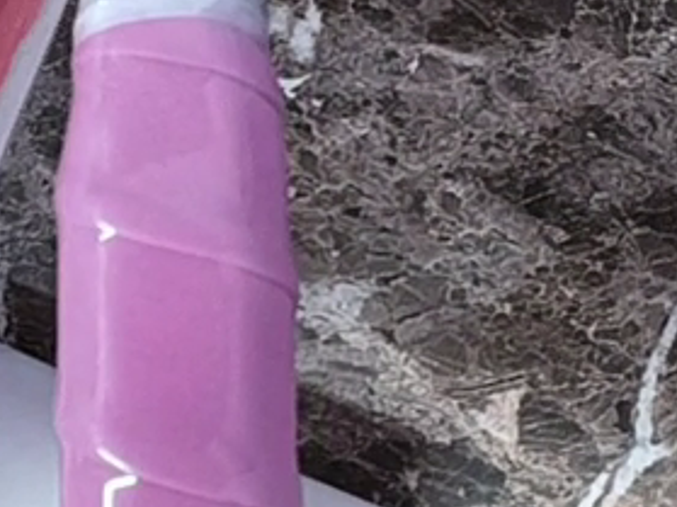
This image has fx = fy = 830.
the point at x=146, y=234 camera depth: 0.077 metres
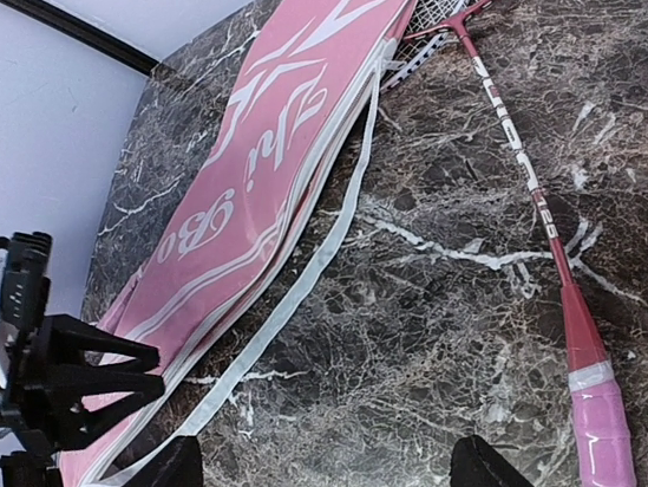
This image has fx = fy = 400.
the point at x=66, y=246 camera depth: 0.642 metres
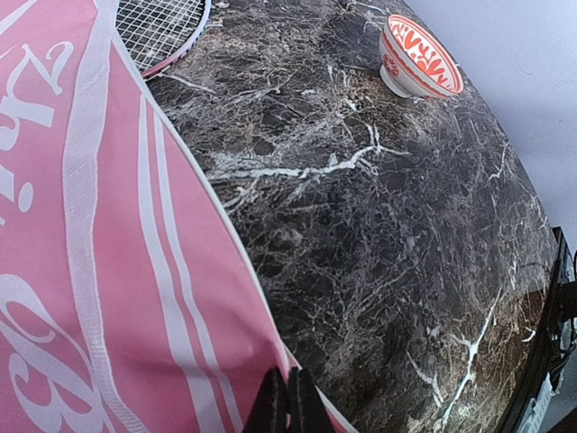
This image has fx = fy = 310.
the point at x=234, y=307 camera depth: 0.120 metres
